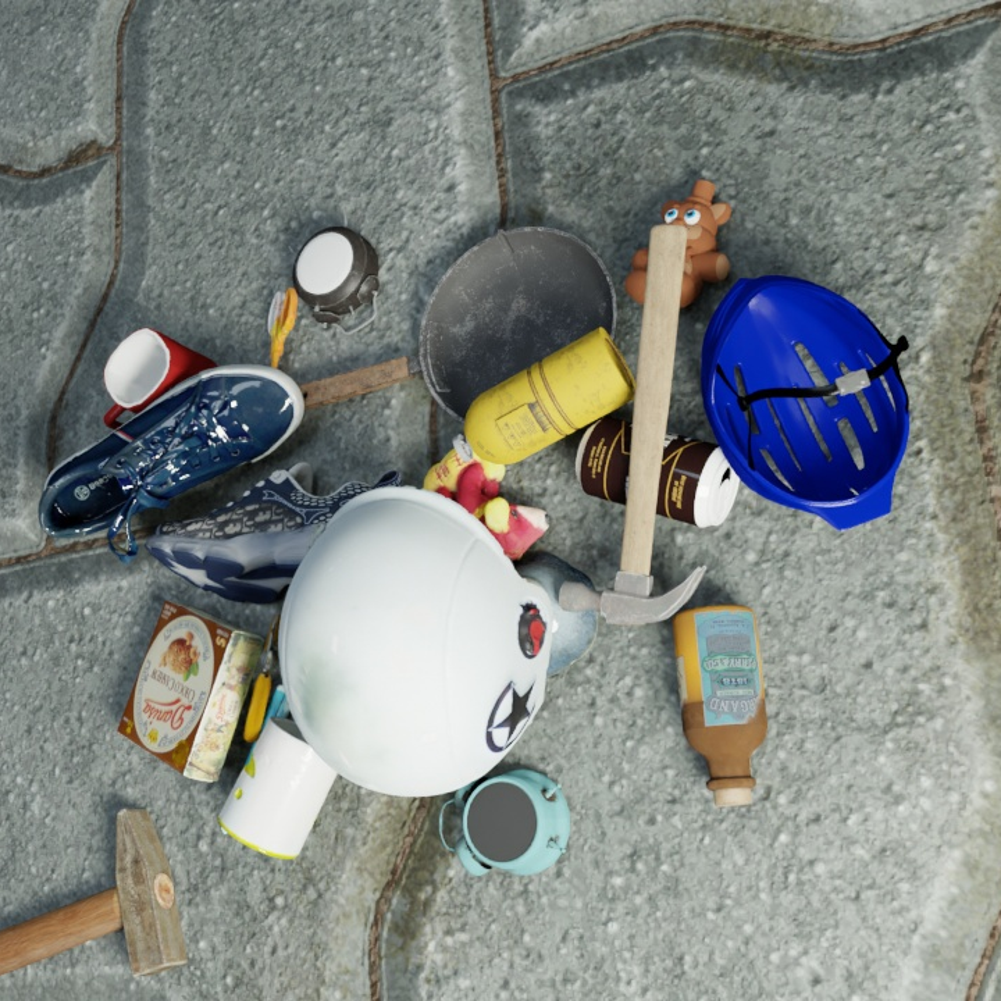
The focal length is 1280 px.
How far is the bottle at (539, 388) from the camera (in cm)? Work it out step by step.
Edge pixels: (468, 445), (623, 357)
Physical size across the line of sight ≈ 15.7 cm
Size in the image = sqrt((623 - 468)^2 + (445 - 357)^2) = 178 px
Depth = focal length * physical size / size in the image = 1280 * 15.7 / 178 = 112.9 cm
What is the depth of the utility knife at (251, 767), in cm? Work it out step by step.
Edge pixels: (284, 696), (225, 832)
Physical size across the line of sight ≈ 14.4 cm
Size in the image = sqrt((284 - 225)^2 + (832 - 696)^2) = 148 px
Depth = focal length * physical size / size in the image = 1280 * 14.4 / 148 = 124.5 cm
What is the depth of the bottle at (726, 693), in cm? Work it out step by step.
Edge pixels: (713, 605), (734, 806)
Physical size across the line of sight ≈ 16.3 cm
Size in the image = sqrt((734 - 713)^2 + (806 - 605)^2) = 202 px
Depth = focal length * physical size / size in the image = 1280 * 16.3 / 202 = 103.3 cm
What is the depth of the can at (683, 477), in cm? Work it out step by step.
Edge pixels: (577, 447), (737, 493)
Physical size across the line of sight ≈ 14.4 cm
Size in the image = sqrt((737 - 577)^2 + (493 - 447)^2) = 166 px
Depth = focal length * physical size / size in the image = 1280 * 14.4 / 166 = 111.0 cm
